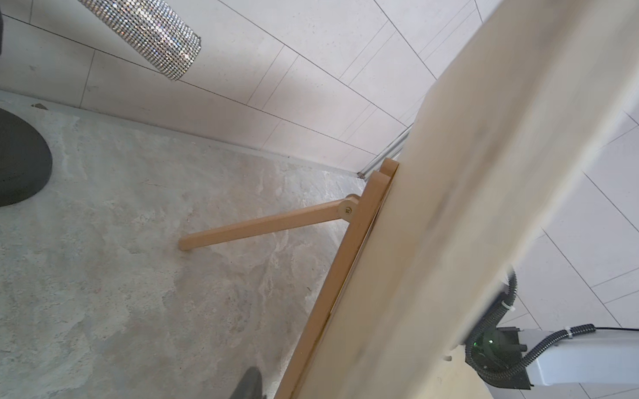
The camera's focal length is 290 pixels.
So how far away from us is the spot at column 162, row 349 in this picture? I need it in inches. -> Around 10.6 inches.
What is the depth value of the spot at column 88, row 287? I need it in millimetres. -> Around 257 millimetres.
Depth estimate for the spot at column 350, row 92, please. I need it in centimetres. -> Around 61.5 centimetres.
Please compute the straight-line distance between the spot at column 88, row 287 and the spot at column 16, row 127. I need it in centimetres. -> Around 17.1 centimetres.
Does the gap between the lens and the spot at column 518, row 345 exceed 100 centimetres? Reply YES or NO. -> NO.
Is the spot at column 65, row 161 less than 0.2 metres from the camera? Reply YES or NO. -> NO.
